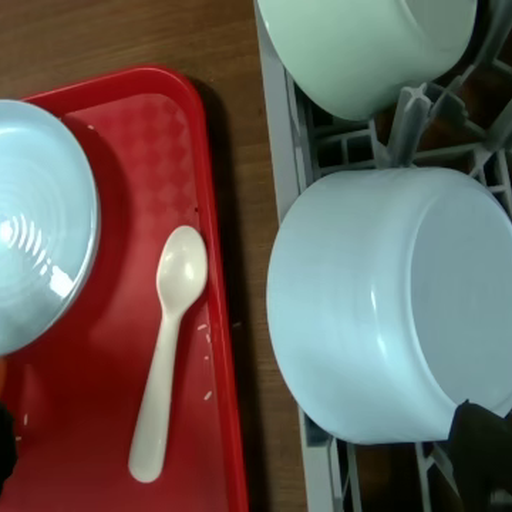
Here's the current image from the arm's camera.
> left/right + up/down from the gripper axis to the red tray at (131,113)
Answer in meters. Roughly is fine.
0.07 m left and 0.03 m up
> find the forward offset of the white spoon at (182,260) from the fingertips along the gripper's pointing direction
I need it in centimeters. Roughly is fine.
19 cm
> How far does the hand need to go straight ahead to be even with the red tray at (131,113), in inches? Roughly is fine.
11 in
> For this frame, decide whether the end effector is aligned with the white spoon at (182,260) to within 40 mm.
No
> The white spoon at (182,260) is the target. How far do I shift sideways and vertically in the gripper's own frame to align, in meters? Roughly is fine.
0.03 m left and 0.05 m down
